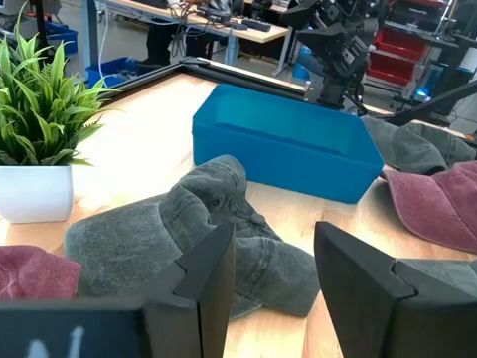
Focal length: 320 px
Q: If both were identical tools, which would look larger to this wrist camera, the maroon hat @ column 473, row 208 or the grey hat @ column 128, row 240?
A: the grey hat
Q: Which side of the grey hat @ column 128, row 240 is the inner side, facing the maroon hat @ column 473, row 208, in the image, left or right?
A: right
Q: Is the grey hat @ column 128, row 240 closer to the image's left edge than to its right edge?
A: yes
